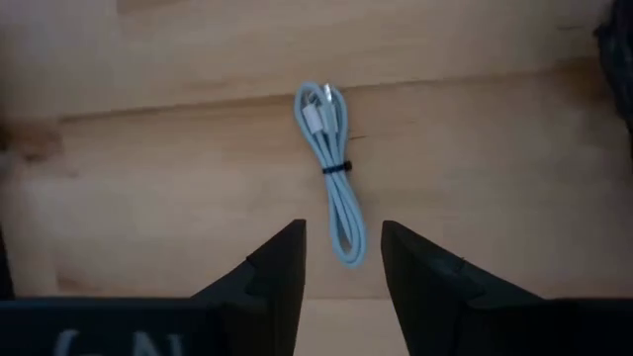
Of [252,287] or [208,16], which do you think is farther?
[208,16]

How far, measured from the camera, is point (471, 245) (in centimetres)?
20.0

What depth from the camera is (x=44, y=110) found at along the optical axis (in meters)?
0.23

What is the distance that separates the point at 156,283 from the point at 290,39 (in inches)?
7.84

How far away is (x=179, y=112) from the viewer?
0.22m

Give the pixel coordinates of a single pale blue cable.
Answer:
[333,188]

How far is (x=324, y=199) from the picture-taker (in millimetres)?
209

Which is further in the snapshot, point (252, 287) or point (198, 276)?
point (198, 276)

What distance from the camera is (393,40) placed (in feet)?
0.62

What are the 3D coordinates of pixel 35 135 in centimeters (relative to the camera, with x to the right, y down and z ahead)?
(-21.2, -3.4, 23.6)

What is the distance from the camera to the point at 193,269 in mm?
232

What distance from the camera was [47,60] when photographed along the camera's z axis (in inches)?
8.91

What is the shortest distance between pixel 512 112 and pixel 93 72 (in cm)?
27.6

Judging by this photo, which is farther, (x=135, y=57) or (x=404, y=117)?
(x=135, y=57)

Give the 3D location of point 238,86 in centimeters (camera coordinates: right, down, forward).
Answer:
(-5.2, -6.2, 20.8)

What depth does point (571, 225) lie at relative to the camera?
190mm

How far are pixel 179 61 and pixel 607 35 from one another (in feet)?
0.82

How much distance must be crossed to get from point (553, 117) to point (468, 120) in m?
0.05
